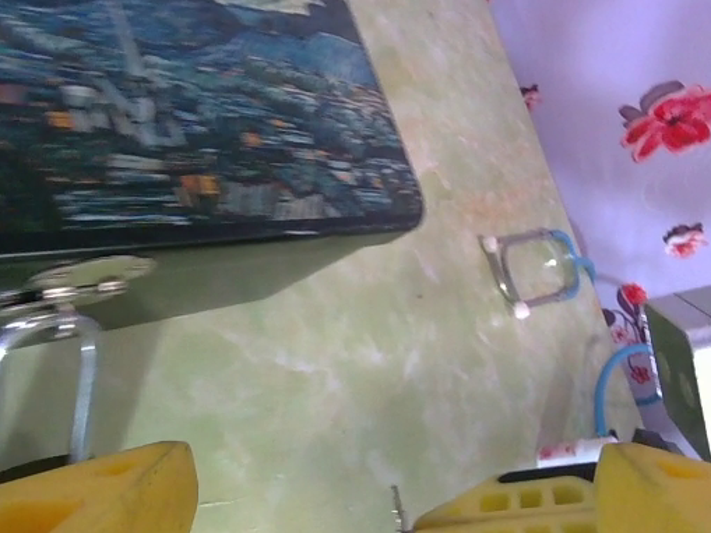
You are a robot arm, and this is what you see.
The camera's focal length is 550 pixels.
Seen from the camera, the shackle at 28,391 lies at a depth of 16.5 cm.
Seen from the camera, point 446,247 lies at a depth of 37.9 cm.
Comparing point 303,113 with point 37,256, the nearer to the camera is point 37,256.
